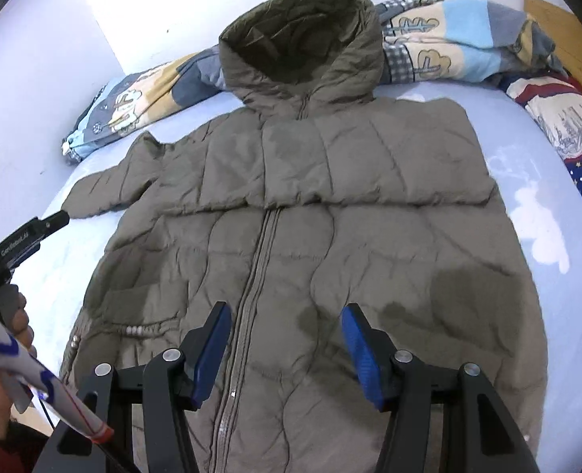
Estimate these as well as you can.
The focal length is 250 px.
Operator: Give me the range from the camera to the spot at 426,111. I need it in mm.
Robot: 272mm
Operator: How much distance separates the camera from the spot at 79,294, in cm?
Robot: 29.0cm
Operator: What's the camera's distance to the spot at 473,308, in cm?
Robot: 15.0cm
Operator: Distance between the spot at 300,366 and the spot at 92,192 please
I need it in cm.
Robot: 59.6cm
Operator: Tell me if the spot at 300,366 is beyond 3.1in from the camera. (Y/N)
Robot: Y
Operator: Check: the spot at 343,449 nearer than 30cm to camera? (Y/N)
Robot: Y
